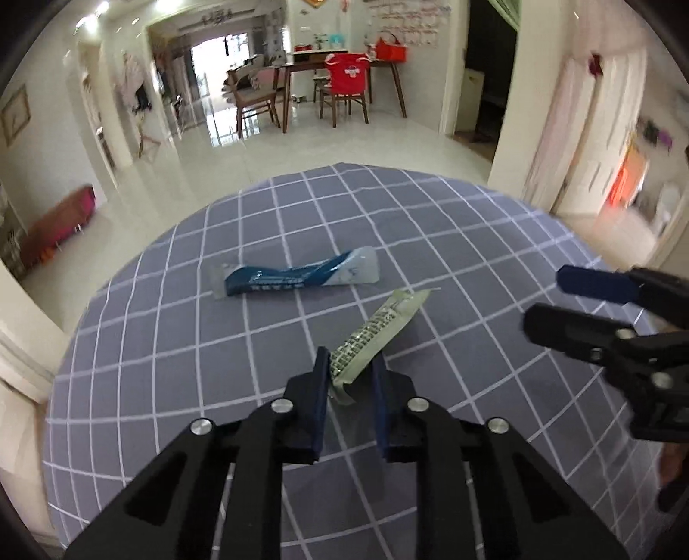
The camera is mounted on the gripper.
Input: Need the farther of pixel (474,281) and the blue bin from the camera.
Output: no blue bin in this image
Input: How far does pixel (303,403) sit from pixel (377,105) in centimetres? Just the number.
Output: 374.5
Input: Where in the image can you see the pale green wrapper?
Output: (379,328)
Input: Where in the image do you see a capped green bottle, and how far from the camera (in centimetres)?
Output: capped green bottle not visible
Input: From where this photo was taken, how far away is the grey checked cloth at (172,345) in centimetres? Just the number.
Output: 13.2
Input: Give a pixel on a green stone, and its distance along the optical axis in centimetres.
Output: green stone not visible
